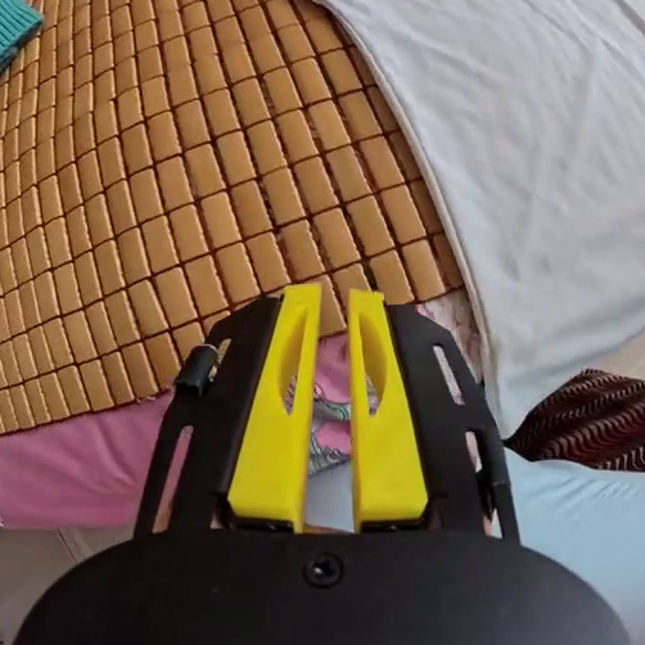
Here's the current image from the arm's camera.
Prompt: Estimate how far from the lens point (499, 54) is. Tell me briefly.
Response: I'd say 9.5 in.

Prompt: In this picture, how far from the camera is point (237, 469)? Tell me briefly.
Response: Close to 2.8 in.

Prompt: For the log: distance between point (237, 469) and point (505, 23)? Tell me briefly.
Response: Approximately 15.8 in.

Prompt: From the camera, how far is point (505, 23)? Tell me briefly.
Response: About 9.5 in from the camera.

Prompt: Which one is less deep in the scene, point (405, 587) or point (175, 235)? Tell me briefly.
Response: Point (405, 587) is the nearer one.

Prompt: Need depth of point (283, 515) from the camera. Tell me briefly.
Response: Its depth is about 2.5 in.

